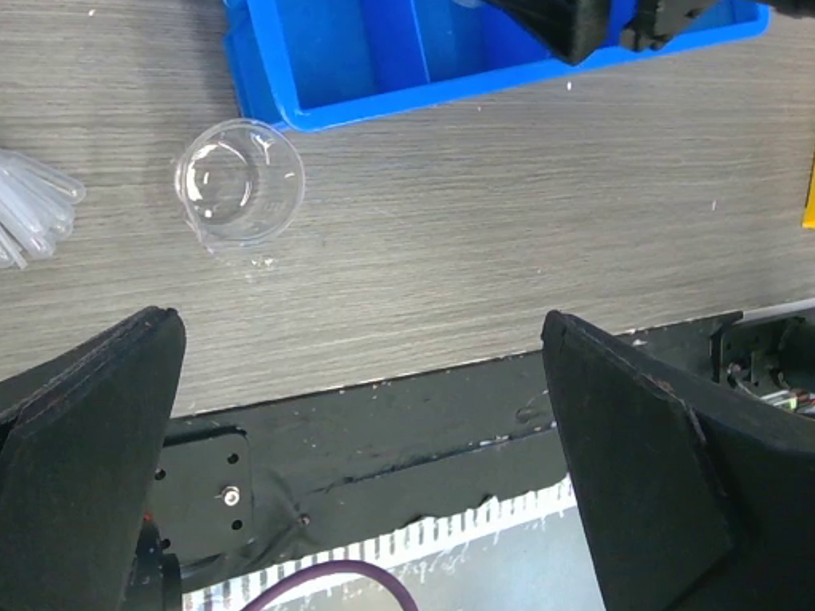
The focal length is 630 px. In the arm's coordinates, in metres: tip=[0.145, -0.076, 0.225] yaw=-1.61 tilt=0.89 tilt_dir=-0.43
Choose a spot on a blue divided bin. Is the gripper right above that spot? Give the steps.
Blue divided bin: at (346, 34)
Going straight down, the gripper lands at: (196, 242)
Gap right in the picture ≈ 0.087 m
Gap up in the picture ≈ 0.121 m
Picture right, in the arm's axes = (cos(yaw), sin(yaw)) = (cos(-1.61), sin(-1.61)) = (-0.039, -0.999)
Picture up, in the arm's axes = (-sin(yaw), cos(yaw)) = (0.999, -0.039)
Move = gap right × picture right + gap up × picture up = 0.087 × (-0.039, -0.999) + 0.121 × (0.999, -0.039) = (0.117, -0.092) m
Target = tip + move = (0.145, -0.076) + (0.117, -0.092) = (0.262, -0.168) m
Distance to move = √(0.117² + (-0.092)²) = 0.149 m
Lined up (within 0.02 m)? 0.149 ≥ 0.02, so no
